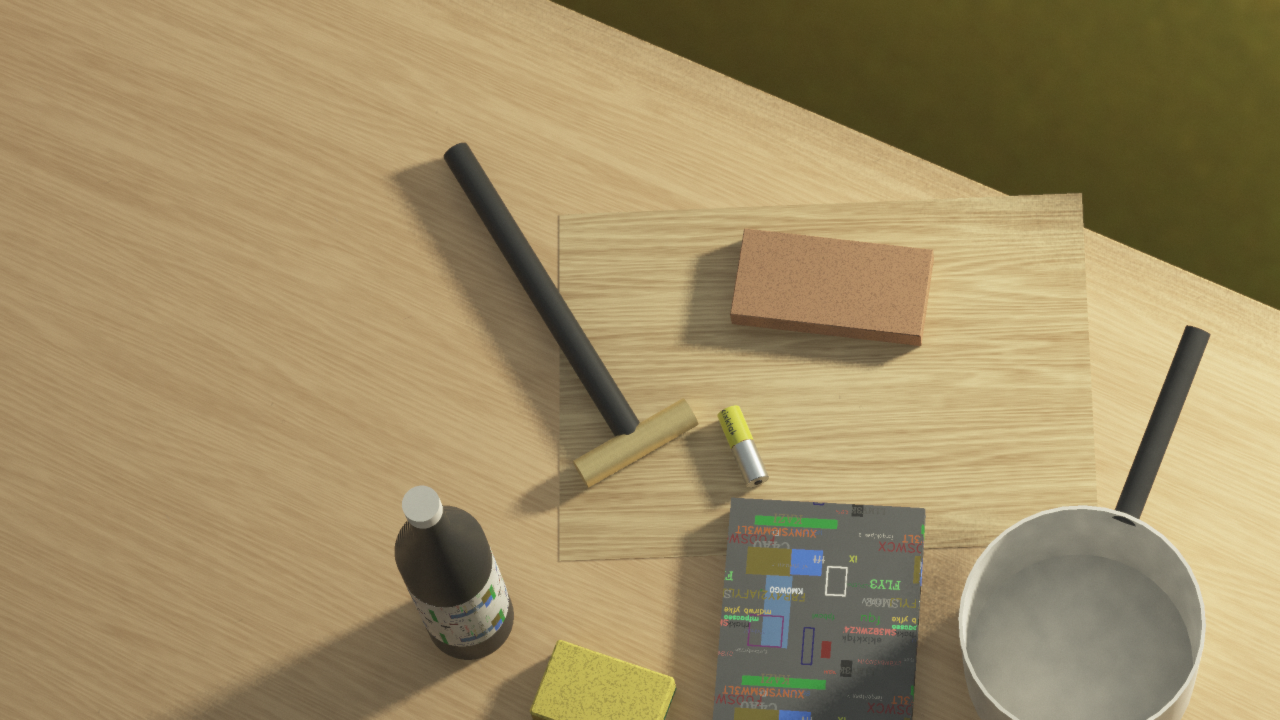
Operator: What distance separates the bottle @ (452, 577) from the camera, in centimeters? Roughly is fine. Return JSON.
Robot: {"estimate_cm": 320}
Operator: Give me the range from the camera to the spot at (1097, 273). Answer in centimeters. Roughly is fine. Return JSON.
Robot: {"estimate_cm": 346}
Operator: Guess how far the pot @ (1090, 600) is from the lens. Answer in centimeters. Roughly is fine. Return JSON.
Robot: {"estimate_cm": 335}
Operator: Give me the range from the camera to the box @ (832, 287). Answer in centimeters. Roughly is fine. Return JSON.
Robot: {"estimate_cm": 345}
